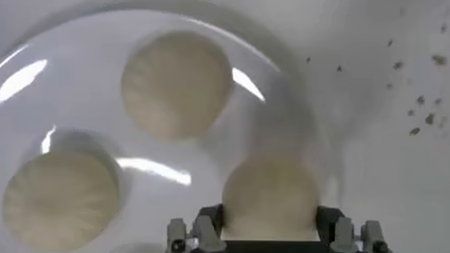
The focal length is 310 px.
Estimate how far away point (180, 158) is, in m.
0.291
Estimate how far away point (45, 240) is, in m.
0.262
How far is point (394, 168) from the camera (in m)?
0.316
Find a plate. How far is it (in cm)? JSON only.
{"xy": [43, 105], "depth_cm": 26.4}
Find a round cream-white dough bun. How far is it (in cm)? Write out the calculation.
Pixel: (178, 74)
Edge pixels: (138, 125), (216, 46)
Apparent size = sqrt((216 - 138)**2 + (125 - 46)**2) = 111 px
Actual size ~ 10.1 cm
Distance from the camera = focal length * actual size / apparent size = 310 * 10.1 / 111 = 28.2 cm
